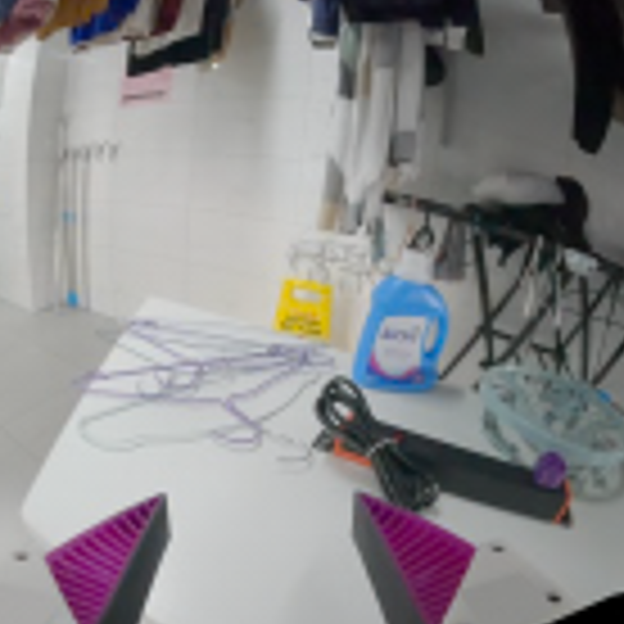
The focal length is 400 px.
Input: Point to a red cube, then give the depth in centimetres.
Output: not in frame
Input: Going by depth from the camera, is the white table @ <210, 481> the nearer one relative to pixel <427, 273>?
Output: yes
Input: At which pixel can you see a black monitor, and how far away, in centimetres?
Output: not in frame
